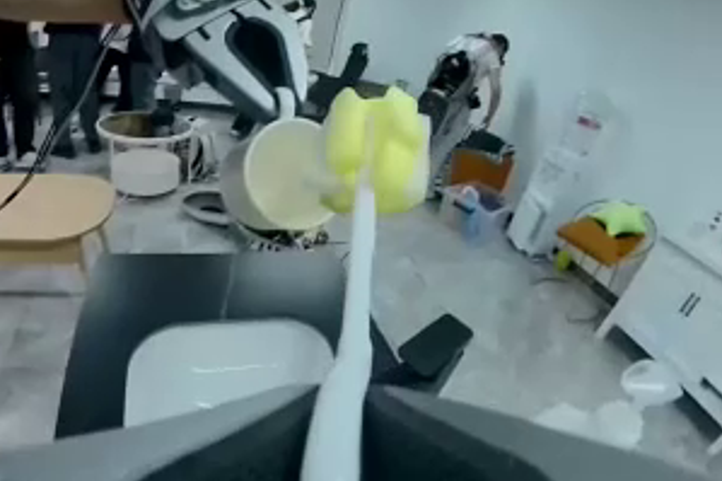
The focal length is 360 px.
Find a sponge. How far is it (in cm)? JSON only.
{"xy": [382, 134], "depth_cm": 16.3}
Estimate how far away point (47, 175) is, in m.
1.320
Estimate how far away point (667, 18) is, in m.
1.850
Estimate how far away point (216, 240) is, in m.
2.006
